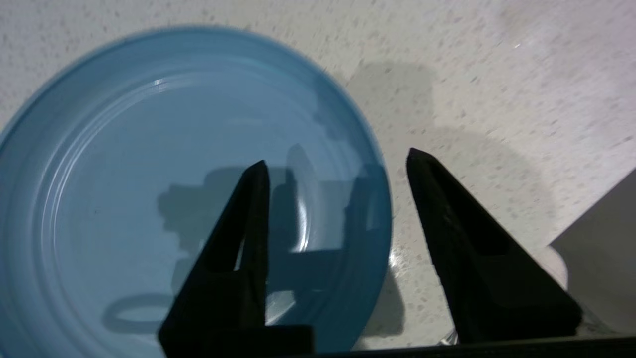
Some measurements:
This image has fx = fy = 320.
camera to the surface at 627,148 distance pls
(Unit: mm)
183 mm
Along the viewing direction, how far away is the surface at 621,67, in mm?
189 mm
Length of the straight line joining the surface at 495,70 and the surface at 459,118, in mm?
37 mm
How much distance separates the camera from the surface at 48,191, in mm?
181 mm
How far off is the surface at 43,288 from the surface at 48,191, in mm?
53 mm
